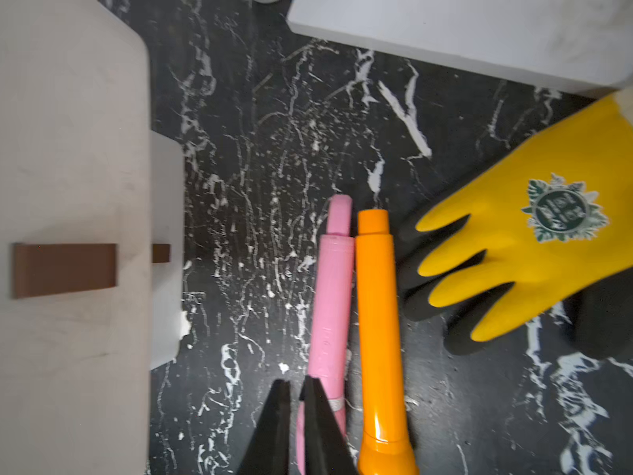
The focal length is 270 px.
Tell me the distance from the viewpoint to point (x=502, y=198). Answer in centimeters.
20.4 centimeters
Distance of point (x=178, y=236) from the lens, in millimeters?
325 millimeters
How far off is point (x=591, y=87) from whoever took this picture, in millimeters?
198 millimeters
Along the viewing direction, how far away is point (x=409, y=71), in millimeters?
247 millimeters
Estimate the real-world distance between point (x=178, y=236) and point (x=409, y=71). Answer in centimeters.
30.3 centimeters
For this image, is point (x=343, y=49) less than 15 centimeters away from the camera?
nope
